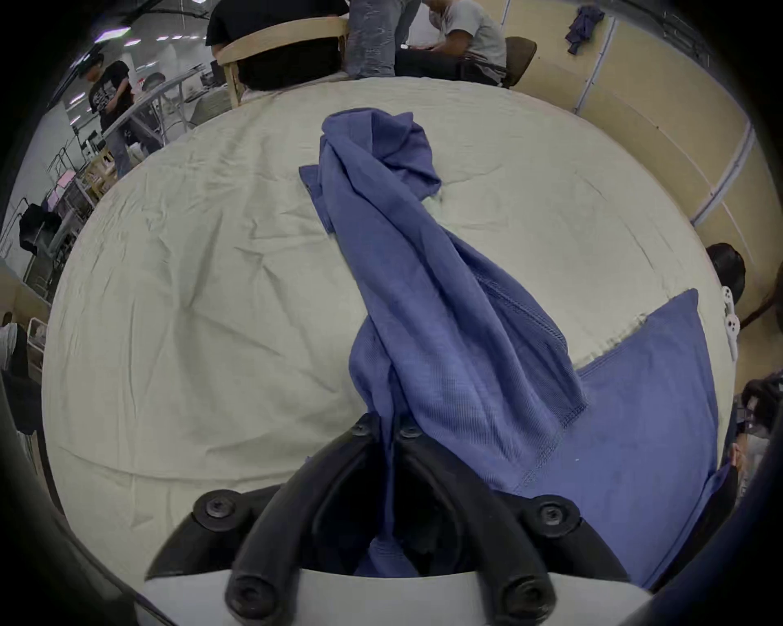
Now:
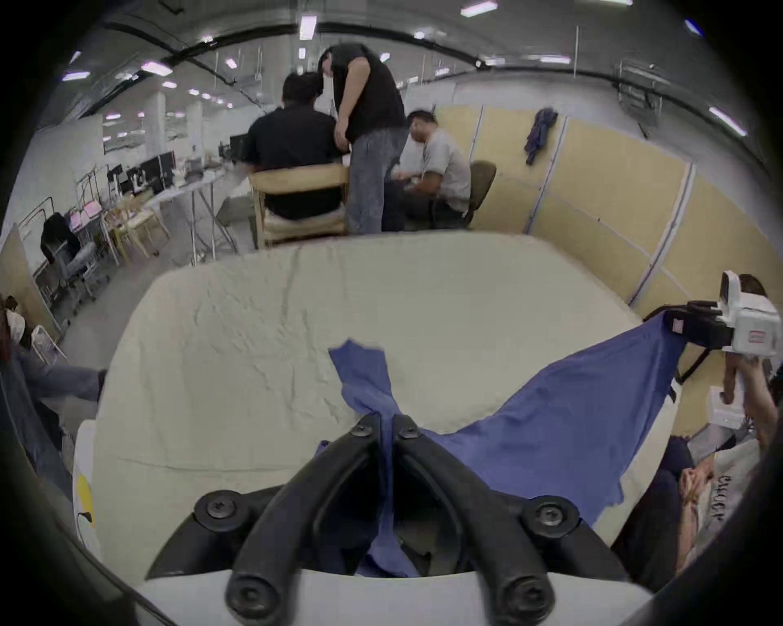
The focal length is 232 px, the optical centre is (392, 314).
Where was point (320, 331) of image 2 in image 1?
[289, 157]
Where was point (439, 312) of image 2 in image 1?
[512, 143]
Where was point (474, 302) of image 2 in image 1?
[556, 148]
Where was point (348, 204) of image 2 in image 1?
[347, 53]
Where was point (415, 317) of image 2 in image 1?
[475, 140]
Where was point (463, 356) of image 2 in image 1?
[573, 209]
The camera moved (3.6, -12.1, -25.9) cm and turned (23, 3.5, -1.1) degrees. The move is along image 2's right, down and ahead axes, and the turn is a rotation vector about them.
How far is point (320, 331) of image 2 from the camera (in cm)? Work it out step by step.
In image 1: (289, 157)
Lens distortion: too large to triangulate
Depth by eye ≈ 50.4 cm
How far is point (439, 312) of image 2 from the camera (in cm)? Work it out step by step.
In image 1: (512, 143)
Lens distortion: too large to triangulate
Depth by eye ≈ 59.0 cm
